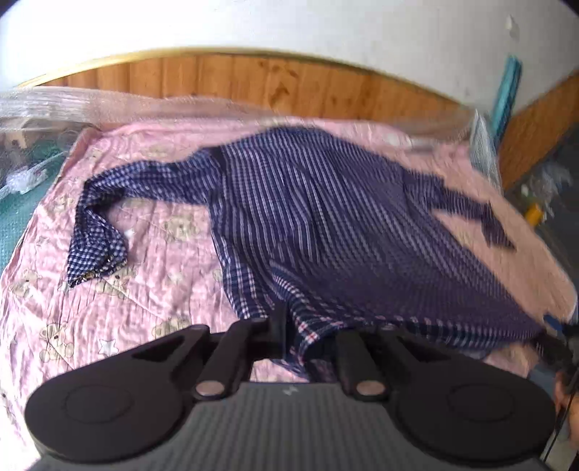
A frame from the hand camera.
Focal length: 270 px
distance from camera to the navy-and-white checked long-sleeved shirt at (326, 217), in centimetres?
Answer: The depth is 43.2 centimetres.
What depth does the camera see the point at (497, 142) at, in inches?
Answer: About 33.1 inches.
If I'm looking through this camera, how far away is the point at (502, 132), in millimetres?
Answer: It's 851 millimetres away.
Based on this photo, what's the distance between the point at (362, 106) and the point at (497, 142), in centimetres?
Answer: Estimated: 68.4 centimetres.
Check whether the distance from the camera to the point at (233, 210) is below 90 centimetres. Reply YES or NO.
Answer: YES
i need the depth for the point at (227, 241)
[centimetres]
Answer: 36.3 centimetres, roughly.
